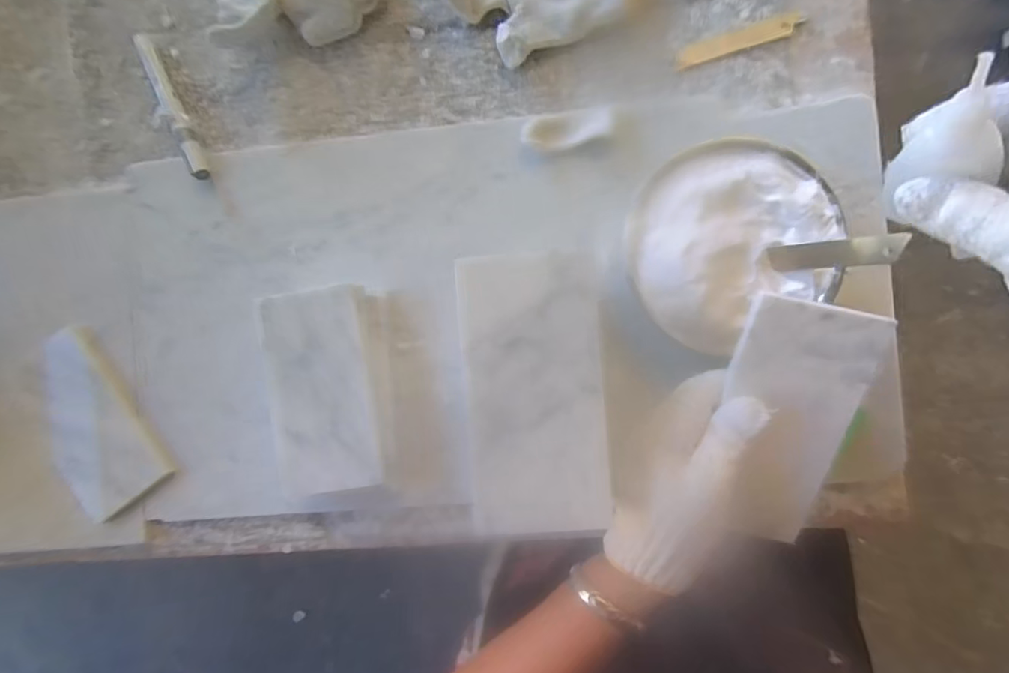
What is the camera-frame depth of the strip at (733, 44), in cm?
41.6
